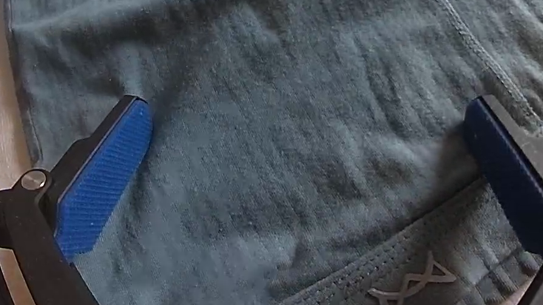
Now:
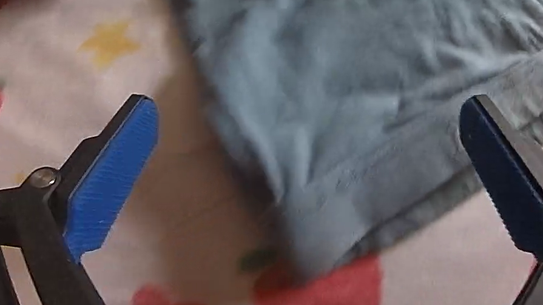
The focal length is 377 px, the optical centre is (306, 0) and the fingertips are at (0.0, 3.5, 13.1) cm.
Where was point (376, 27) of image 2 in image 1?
[263, 122]
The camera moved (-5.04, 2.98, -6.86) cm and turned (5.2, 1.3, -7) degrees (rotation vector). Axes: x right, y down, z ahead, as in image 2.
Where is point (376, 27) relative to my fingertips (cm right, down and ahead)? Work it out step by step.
Same point in image 1: (263, 122)
Lens distortion: small
Corrected for the turn = (263, 122) rotated by (-5.2, -1.3, 7) degrees = (235, 154)
Disparity in x = 235 - 376 = -141 px
Pixels from centre = 235 - 306 = -71 px
Depth = (focal length * move right - pixels from centre * move ahead) / disparity = (377 * (-5.04) - (-71) * (-6.86)) / (-141) = (-1900.08 - 487.06) / (-141) = -2387.14 / (-141) = 16.9 cm
Right of the camera = (x - centre x) * depth / focal length = (376 - 306) * 16.9 / 377 = 3.1 cm
Down from the camera = (y - centre y) * depth / focal length = (27 - 0) * 16.9 / 377 = 1.2 cm
Offset = (right, down, depth) - fingertips = (3.1, 1.2, 16.9) - (0.0, 3.5, 13.1) = (3.1, -2.3, 3.8) cm
Would closing now pinch that exact spot? no
